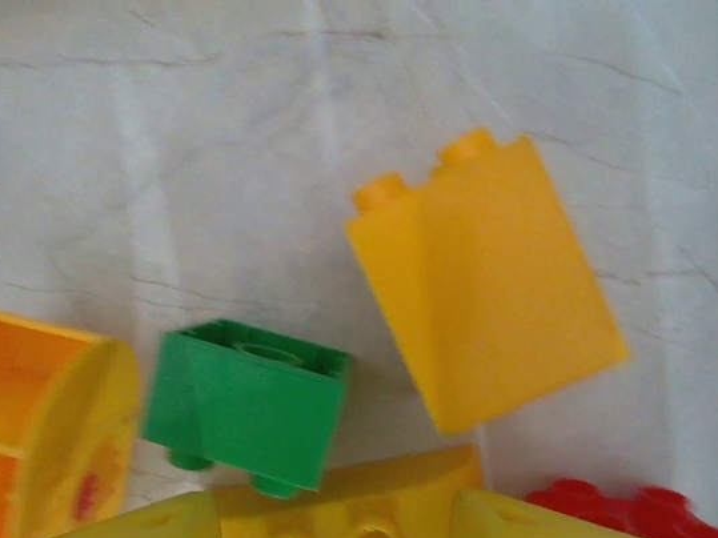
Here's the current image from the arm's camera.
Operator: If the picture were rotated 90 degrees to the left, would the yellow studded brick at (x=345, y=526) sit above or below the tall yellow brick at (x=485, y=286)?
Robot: Below
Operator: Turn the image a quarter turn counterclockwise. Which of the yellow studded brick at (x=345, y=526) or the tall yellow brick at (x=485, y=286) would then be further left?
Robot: The tall yellow brick
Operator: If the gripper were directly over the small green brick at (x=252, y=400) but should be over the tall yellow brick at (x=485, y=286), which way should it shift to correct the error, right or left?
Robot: Right
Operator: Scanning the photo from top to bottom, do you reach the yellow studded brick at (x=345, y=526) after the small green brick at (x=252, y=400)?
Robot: Yes
